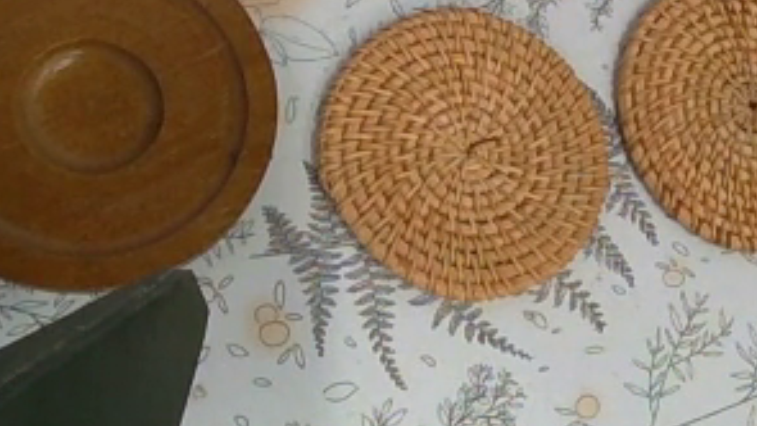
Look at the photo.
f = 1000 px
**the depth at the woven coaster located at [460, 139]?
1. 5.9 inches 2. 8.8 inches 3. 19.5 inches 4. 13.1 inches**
4

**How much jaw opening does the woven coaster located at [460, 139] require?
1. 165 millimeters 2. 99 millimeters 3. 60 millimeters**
2

